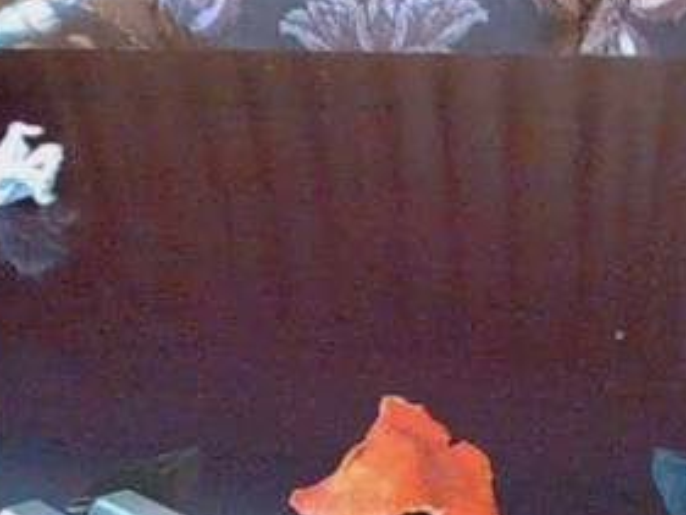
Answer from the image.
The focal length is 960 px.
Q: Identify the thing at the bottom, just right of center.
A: an irregular orange scrap
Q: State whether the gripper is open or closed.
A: The gripper looks open, with its grey parts apart at the lower left and right edge.
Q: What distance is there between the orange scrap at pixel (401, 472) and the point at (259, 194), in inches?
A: about 7.3 in
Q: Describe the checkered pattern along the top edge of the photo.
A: The pattern along the top isn't checkered; it looks floral or leafy.
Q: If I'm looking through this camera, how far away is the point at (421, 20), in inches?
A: about 55.2 in
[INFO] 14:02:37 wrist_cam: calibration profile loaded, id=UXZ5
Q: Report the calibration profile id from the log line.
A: UXZ5
